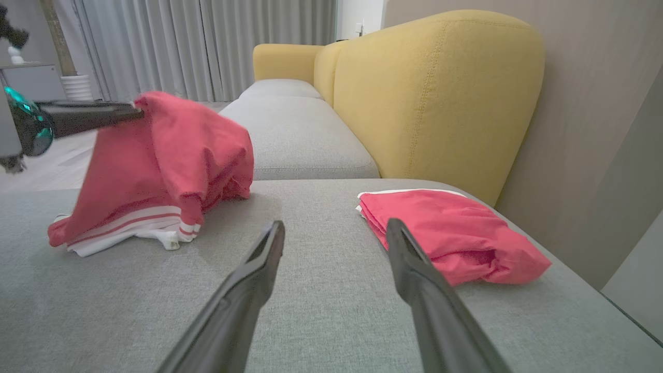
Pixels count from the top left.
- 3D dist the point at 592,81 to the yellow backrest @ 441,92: 11.1 inches
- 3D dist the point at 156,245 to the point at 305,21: 139.4 inches
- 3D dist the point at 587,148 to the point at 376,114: 18.8 inches
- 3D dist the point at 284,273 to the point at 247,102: 45.5 inches
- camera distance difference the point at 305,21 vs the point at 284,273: 108.3 inches
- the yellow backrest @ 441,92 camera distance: 20.6 inches
